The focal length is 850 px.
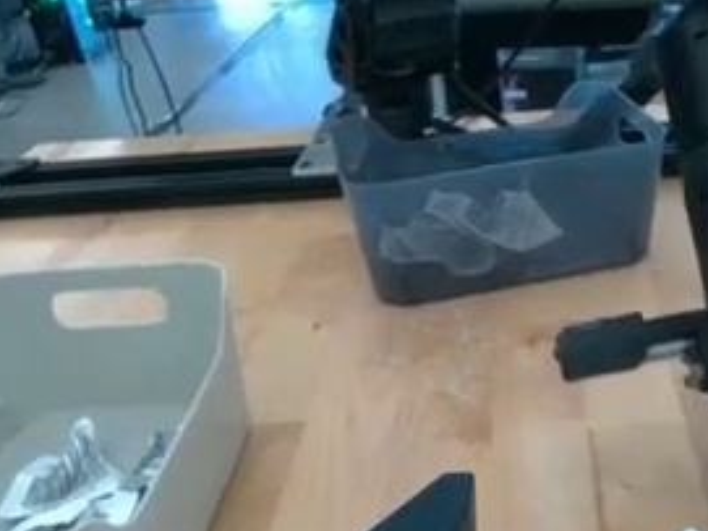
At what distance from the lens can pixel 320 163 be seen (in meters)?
0.715

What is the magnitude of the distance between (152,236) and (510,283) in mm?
290

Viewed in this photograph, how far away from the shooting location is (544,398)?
0.414 m

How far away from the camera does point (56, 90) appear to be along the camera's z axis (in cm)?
437.2

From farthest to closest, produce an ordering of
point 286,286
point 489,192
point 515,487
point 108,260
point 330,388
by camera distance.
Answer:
1. point 108,260
2. point 286,286
3. point 489,192
4. point 330,388
5. point 515,487

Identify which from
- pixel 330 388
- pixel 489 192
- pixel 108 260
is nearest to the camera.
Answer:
pixel 330 388

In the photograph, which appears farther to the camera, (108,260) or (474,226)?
(108,260)

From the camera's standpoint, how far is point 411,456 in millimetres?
394

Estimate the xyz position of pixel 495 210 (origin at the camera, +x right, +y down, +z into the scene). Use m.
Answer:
(0.084, -0.032, 0.499)

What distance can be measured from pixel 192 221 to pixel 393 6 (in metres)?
0.228

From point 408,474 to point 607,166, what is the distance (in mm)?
226

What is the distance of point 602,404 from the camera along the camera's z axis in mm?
401

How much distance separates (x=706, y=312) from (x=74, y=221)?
555 mm

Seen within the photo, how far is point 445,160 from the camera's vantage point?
0.632 m

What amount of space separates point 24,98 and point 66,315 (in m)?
4.169

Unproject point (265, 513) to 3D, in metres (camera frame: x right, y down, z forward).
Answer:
(-0.038, 0.109, 0.378)

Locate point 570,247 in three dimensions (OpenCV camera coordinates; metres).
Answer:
(0.134, -0.012, 0.511)

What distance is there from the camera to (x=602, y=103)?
0.578 metres

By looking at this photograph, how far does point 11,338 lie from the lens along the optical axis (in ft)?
1.494

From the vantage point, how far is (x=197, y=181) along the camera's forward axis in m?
0.727

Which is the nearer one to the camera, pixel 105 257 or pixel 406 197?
pixel 406 197

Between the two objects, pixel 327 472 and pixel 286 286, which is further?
pixel 286 286

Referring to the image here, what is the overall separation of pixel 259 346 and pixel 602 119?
10.96 inches
